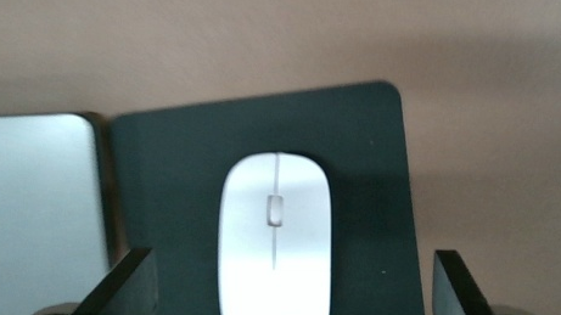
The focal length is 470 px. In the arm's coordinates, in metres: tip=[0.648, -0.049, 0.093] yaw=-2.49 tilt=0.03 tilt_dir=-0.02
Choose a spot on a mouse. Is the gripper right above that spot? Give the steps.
Mouse: at (275, 202)
Spot straight below the gripper: (308, 205)
Gap right in the image ≈ -0.018 m
Gap up in the image ≈ 0.003 m
Image right, in the arm's axes = (cos(yaw), sin(yaw)) = (cos(-2.49), sin(-2.49)) = (-0.795, -0.606)
Image up, in the arm's axes = (-sin(yaw), cos(yaw)) = (0.606, -0.795)
Move = gap right * image right + gap up * image up = -0.018 * (-0.795, -0.606) + 0.003 * (0.606, -0.795) = (0.016, 0.009) m
New position = tip + move = (0.648, -0.049) + (0.016, 0.009) = (0.664, -0.040) m
Length of the move = sqrt(0.016^2 + 0.009^2) = 0.018 m
Lined up (within 0.02 m)? 0.018 < 0.02, so yes
